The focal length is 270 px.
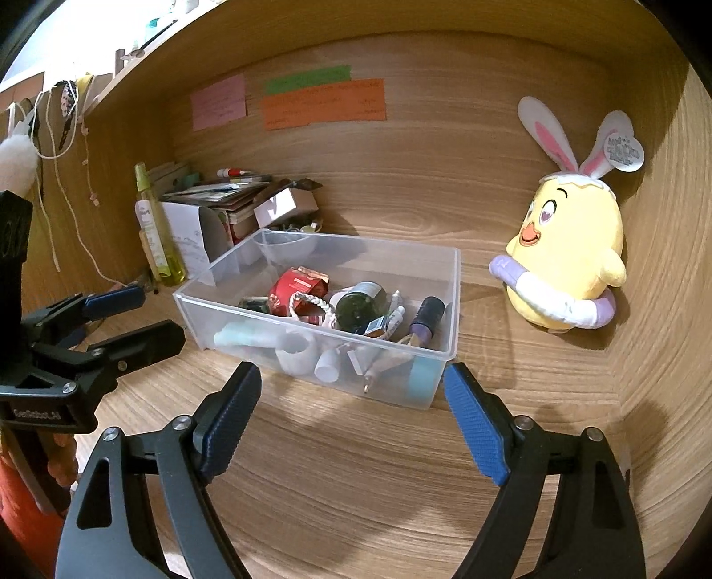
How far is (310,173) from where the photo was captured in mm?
405

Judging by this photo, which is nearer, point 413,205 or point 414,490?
point 414,490

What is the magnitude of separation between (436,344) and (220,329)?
0.677 ft

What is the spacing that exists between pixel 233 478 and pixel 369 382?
0.134 m

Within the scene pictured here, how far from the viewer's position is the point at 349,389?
0.224 metres

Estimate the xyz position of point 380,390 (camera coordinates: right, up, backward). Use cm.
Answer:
(2.3, -7.5, -20.9)

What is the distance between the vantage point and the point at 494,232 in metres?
0.354

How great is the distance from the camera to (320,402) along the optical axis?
223 millimetres

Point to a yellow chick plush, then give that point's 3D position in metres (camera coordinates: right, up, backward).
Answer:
(565, 250), at (0.200, 0.043, -0.197)

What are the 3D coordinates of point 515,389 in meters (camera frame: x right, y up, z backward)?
(0.151, -0.086, -0.210)

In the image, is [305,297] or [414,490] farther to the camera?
[305,297]

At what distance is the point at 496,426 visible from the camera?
0.070 metres

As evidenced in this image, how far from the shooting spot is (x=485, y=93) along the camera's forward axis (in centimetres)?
25.1

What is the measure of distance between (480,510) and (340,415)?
137 mm

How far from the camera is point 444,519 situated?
0.129m

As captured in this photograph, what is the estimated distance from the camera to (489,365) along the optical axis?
0.785 feet

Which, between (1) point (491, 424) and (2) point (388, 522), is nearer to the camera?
(1) point (491, 424)

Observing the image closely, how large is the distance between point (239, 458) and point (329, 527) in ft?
0.292

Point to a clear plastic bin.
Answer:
[312,326]
